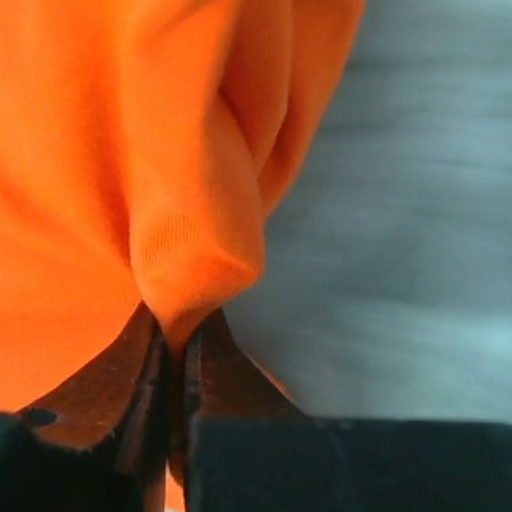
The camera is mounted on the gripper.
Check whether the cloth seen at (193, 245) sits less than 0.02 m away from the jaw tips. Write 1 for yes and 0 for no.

0

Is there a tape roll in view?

No, there is no tape roll in view.

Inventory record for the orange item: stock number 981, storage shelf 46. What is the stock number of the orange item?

Stock number 981

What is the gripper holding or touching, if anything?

The gripper is pinching a piece of orange fabric between its jaws.

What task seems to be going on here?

The gripper seems to be picking up or moving a piece of fabric.

